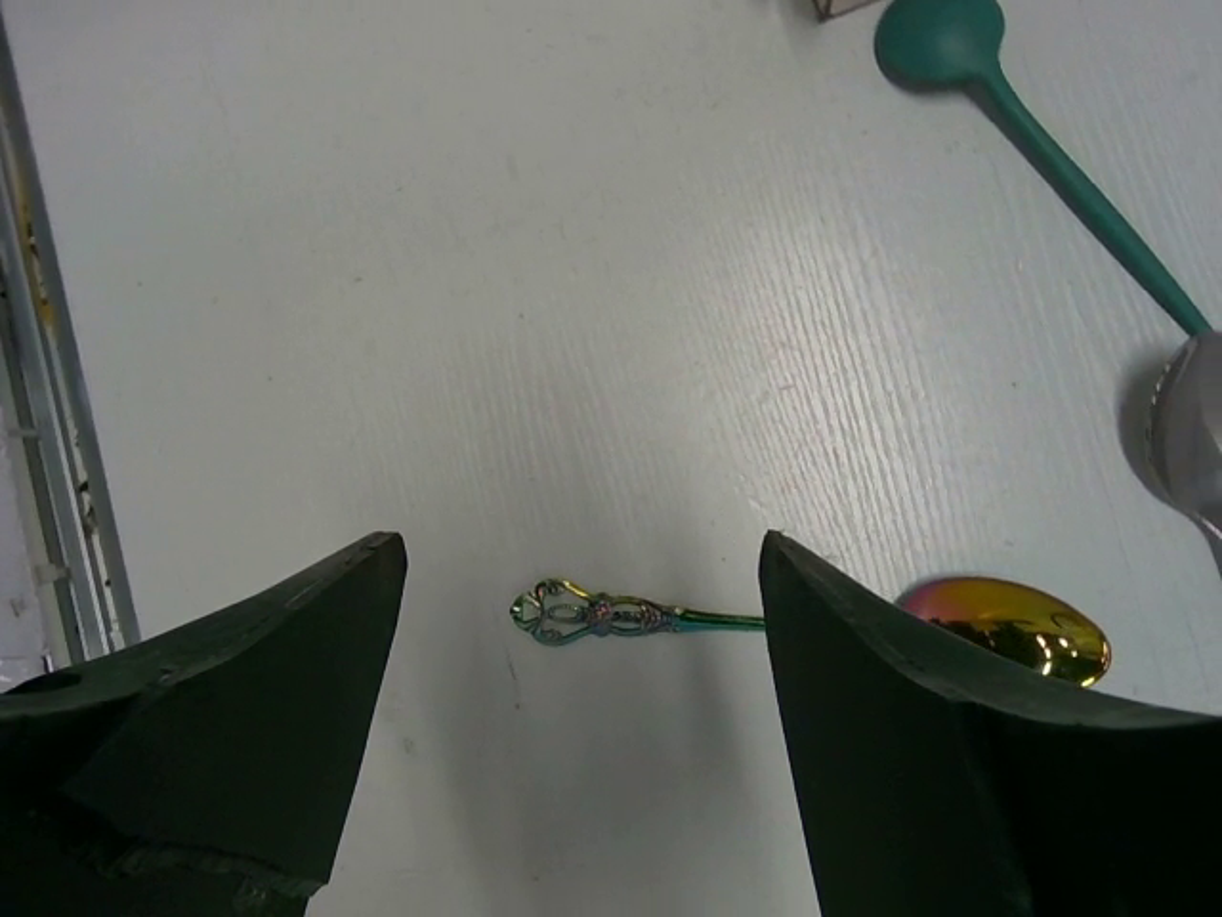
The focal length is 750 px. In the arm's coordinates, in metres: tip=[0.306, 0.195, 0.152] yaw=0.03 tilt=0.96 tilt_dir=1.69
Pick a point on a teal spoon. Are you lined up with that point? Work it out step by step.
Teal spoon: at (930, 42)
Where the gripper would land if lowered straight down: (641, 537)
Error right in the image ≈ 0.106 m
Error up in the image ≈ 0.179 m
Image right, in the arm's axes = (cos(yaw), sin(yaw)) = (cos(0.03), sin(0.03)) = (1.000, 0.030)
Image up, in the arm's axes = (-sin(yaw), cos(yaw)) = (-0.030, 1.000)
Move = error right × image right + error up × image up = 0.106 × (1.000, 0.030) + 0.179 × (-0.030, 1.000) = (0.101, 0.182) m
Target = tip + move = (0.306, 0.195) + (0.101, 0.182) = (0.407, 0.377) m
Length of the move = √(0.101² + 0.182²) = 0.208 m
Lined up (within 0.02 m)? 0.208 ≥ 0.02, so no
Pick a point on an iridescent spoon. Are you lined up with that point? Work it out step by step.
Iridescent spoon: at (1012, 619)
Where the gripper would land if lowered straight down: (641, 537)
Error right in the image ≈ 0.124 m
Error up in the image ≈ -0.026 m
Image right, in the arm's axes = (cos(yaw), sin(yaw)) = (cos(0.03), sin(0.03)) = (1.000, 0.030)
Image up, in the arm's axes = (-sin(yaw), cos(yaw)) = (-0.030, 1.000)
Move = error right × image right + error up × image up = 0.124 × (1.000, 0.030) + (-0.026) × (-0.030, 1.000) = (0.125, -0.022) m
Target = tip + move = (0.306, 0.195) + (0.125, -0.022) = (0.431, 0.173) m
Length of the move = √(0.125² + (-0.022)²) = 0.127 m
Lined up (within 0.02 m)? 0.127 ≥ 0.02, so no
